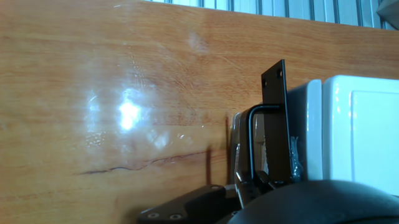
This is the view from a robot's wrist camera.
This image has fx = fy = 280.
1. I'd like to know which is nearer the camera: the surface at (389,127) or the surface at (71,106). Answer in a sentence.
Depth-wise, of the surface at (389,127) and the surface at (71,106), the nearer is the surface at (389,127).
2. Distance between the surface at (340,100) and the surface at (165,96) please
Reply in plain English.
Straight-line distance, the surface at (340,100) to the surface at (165,96): 22.7 centimeters.
3. What's the straight distance from the surface at (389,127) over to the surface at (93,96)? Answer in a sentence.
The surface at (389,127) and the surface at (93,96) are 30.4 centimeters apart.
4. I need to know: is the surface at (340,100) nearer the camera than the surface at (11,158) is? Reply YES or NO.
YES.
5. How far does the camera sit from the surface at (93,96)? Answer in a sentence.
The surface at (93,96) has a depth from the camera of 34.5 centimeters.
6. What's the camera's distance to the surface at (165,96)? Answer in a sentence.
Measured from the camera, the surface at (165,96) is 36.6 centimeters away.
7. Between the surface at (33,64) and the surface at (11,158), what's the distance? Answer in a sentence.
The surface at (33,64) and the surface at (11,158) are 11.0 centimeters apart.
